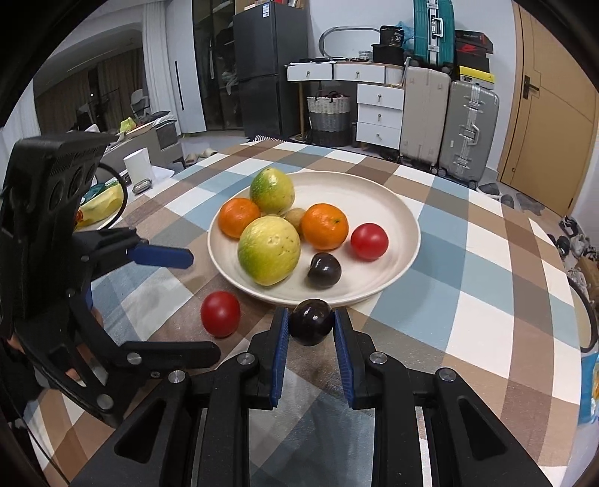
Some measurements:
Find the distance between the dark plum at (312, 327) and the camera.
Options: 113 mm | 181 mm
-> 113 mm
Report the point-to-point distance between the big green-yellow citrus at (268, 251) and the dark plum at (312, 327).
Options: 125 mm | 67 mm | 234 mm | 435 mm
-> 67 mm
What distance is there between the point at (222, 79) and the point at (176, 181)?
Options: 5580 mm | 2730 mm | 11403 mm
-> 2730 mm
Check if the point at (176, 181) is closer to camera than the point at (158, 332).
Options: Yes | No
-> No
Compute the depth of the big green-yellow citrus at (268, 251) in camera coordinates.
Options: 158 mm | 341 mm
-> 158 mm
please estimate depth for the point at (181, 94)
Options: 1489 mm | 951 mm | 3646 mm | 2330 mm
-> 2330 mm
